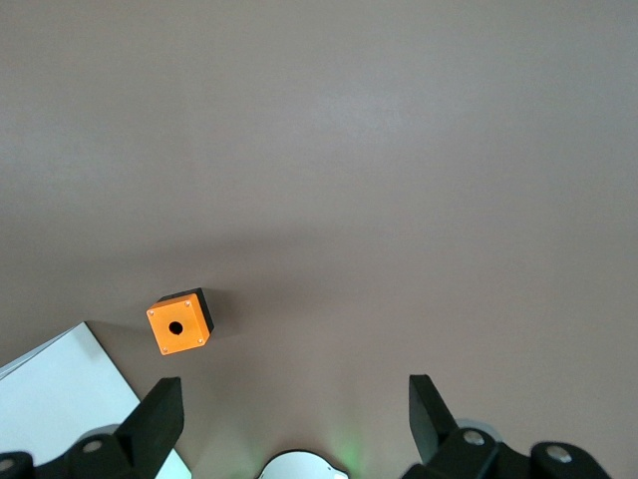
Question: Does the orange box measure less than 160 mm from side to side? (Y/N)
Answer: Y

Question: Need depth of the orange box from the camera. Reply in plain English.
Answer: It's roughly 598 mm from the lens.

